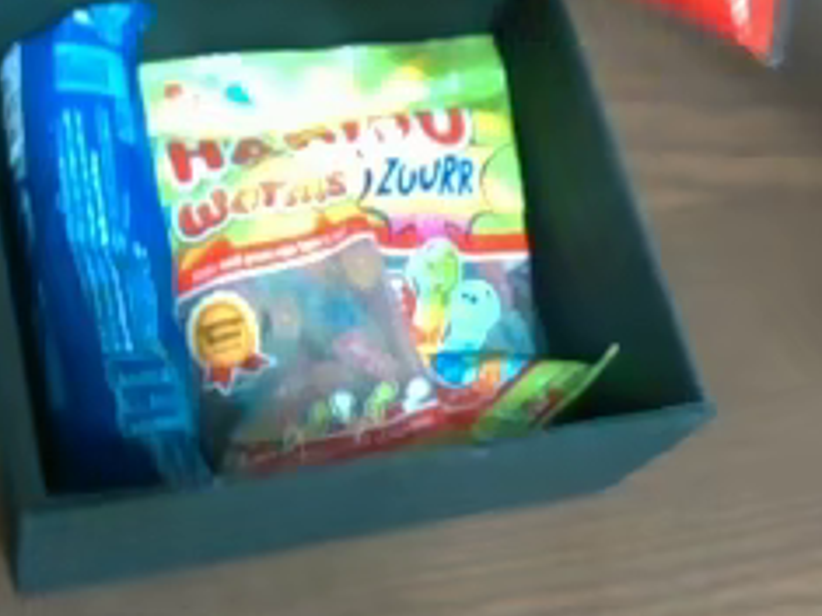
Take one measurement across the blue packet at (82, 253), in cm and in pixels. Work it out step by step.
Actual span ≈ 4.0 cm
Opposite edges: (30, 261), (165, 242)
Apparent span = √((165 - 30)² + (261 - 242)²) = 136 px
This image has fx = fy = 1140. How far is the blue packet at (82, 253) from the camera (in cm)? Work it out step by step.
Distance from the camera = focal length × actual span / apparent span = 1140 × 4.0 / 136 = 33.5 cm
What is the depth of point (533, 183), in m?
0.417
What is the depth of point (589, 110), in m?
0.377
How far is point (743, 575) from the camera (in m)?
0.423
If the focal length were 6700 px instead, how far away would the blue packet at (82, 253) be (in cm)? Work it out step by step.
Distance from the camera = focal length × actual span / apparent span = 6700 × 4.0 / 136 = 197.1 cm
